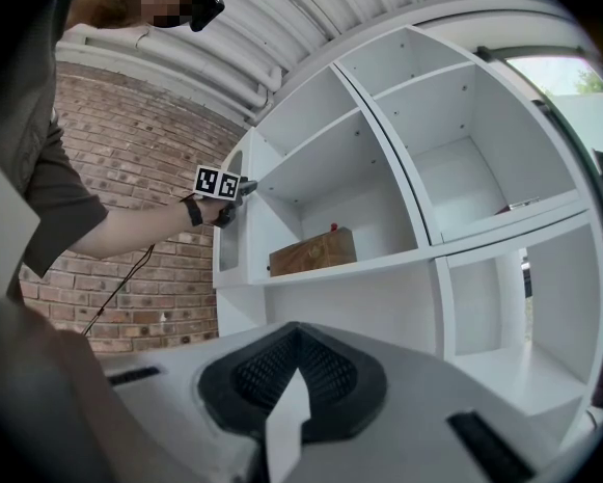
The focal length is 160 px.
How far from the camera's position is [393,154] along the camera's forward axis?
0.216 m

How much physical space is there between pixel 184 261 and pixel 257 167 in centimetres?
52.0

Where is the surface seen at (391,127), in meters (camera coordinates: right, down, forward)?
(0.157, -0.202, 0.219)

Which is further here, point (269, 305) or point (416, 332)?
point (269, 305)

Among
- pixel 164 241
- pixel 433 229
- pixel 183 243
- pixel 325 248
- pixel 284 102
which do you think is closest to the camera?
pixel 433 229

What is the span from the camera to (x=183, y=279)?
588 mm

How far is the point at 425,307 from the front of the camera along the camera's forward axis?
33.5 centimetres

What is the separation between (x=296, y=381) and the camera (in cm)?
53.4

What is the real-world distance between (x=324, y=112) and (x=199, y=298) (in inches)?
38.00

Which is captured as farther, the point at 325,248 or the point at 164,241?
the point at 164,241

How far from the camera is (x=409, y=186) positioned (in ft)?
0.647

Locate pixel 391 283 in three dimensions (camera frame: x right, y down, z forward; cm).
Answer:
(26.1, 11.8, 40.7)

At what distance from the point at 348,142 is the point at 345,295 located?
17.87 inches

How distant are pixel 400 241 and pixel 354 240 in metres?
0.142

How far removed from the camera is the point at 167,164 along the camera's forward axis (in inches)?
24.37

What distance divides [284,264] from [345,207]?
0.982 feet

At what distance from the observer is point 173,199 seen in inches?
24.67

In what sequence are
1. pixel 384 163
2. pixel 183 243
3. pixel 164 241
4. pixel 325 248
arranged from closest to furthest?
pixel 325 248 < pixel 384 163 < pixel 164 241 < pixel 183 243

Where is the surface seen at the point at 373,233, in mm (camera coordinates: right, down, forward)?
(221, -27, 460)

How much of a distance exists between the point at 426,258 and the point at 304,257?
0.779 ft

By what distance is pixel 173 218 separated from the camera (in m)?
0.295

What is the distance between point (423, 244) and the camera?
0.583 feet

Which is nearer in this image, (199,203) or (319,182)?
(199,203)
